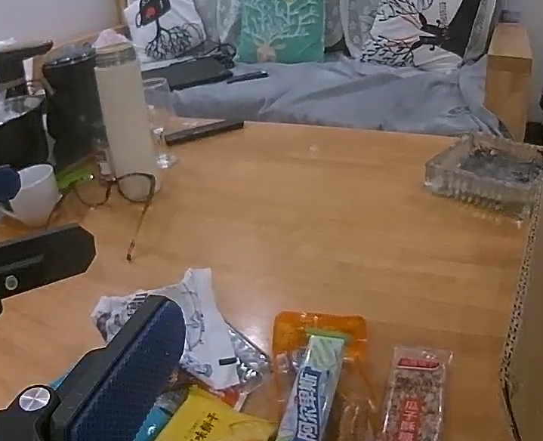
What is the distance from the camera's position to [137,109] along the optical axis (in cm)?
60.6

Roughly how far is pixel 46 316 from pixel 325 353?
301mm

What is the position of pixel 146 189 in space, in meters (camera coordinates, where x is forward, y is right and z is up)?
(0.638, -0.177, 0.039)

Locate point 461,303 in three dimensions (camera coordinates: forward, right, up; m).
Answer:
(0.399, 0.172, -0.080)

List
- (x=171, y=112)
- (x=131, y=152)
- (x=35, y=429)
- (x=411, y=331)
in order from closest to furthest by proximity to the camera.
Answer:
1. (x=35, y=429)
2. (x=411, y=331)
3. (x=131, y=152)
4. (x=171, y=112)

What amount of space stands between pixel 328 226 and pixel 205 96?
1.07m

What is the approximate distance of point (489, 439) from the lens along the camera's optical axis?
0.900 feet

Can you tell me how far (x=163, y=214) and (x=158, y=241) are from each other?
6.3cm

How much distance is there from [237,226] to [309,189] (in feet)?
0.39

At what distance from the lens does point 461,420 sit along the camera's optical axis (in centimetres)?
29.4

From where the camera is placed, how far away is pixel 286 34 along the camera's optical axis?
66.25 inches

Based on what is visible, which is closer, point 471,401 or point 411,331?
point 471,401

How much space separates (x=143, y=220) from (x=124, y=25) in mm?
2026

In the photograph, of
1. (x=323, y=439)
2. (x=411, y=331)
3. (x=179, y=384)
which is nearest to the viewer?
(x=323, y=439)

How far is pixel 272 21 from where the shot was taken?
1695 mm

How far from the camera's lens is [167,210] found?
613 millimetres

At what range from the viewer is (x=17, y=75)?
722 mm

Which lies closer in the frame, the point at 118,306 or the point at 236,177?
the point at 118,306

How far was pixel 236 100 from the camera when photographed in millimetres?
1413

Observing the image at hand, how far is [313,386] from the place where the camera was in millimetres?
314

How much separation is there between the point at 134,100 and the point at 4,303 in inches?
12.23

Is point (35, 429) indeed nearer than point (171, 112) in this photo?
Yes

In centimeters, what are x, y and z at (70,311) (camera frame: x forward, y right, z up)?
(45.1, -21.4, -9.7)
